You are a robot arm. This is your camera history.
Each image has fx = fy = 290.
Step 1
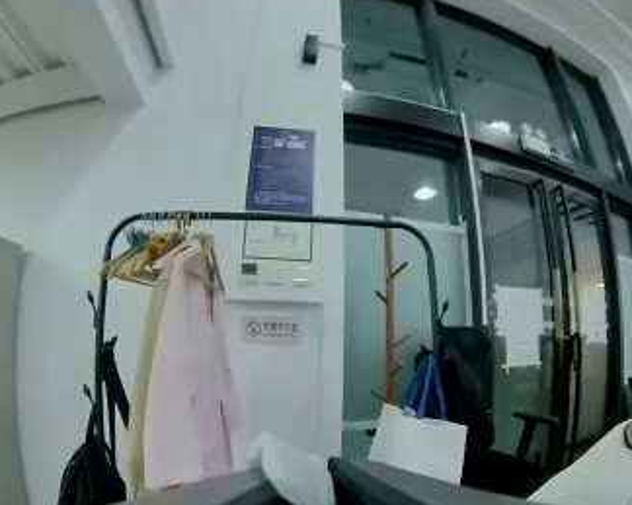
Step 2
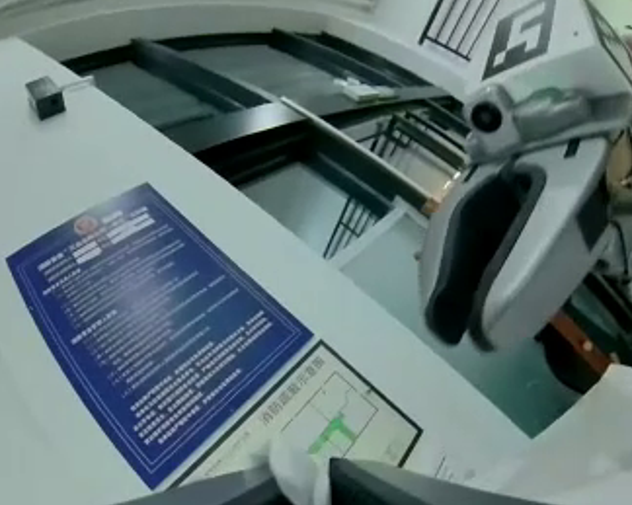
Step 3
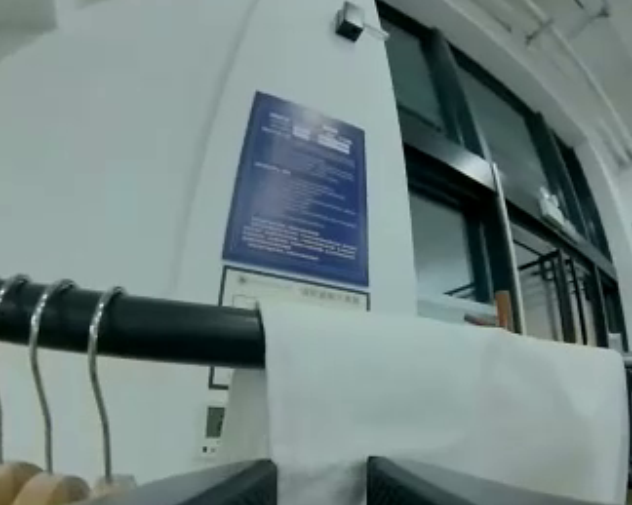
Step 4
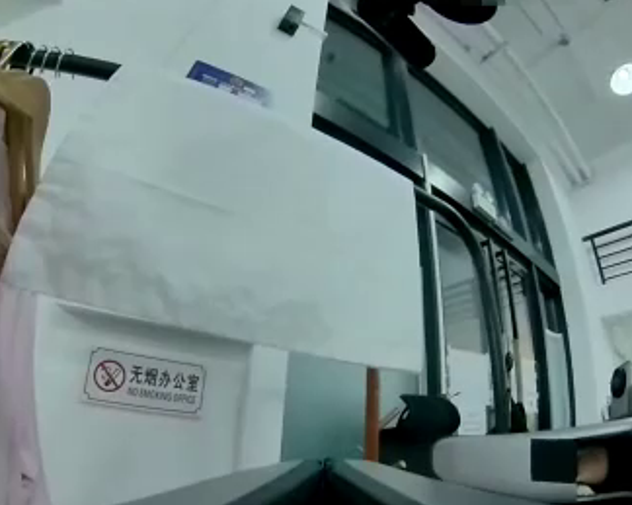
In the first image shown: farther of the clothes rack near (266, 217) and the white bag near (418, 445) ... clothes rack
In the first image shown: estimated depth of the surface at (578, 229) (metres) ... 2.1
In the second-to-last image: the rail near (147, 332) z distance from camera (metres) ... 0.1
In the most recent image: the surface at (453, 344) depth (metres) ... 1.6
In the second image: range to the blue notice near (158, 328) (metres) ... 0.4
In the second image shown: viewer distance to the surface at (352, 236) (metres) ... 1.3
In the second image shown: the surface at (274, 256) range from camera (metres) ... 0.5
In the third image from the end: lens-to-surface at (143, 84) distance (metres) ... 2.0
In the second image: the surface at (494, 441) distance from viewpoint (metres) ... 0.4
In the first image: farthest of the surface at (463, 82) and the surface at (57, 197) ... surface at (463, 82)
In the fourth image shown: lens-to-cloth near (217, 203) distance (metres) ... 0.3
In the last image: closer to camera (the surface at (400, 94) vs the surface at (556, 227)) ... surface at (400, 94)
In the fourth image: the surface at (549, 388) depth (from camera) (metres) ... 2.0
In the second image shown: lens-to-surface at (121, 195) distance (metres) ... 0.5
